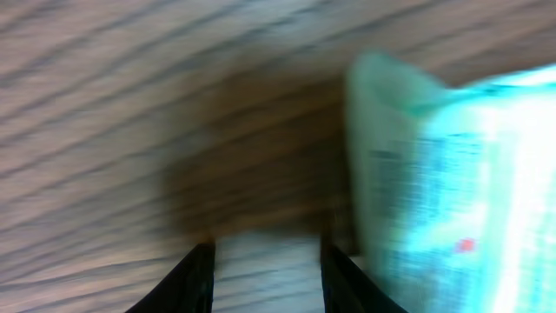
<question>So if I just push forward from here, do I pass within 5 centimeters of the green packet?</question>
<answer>no</answer>
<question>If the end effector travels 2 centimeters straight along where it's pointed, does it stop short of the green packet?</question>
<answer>no</answer>
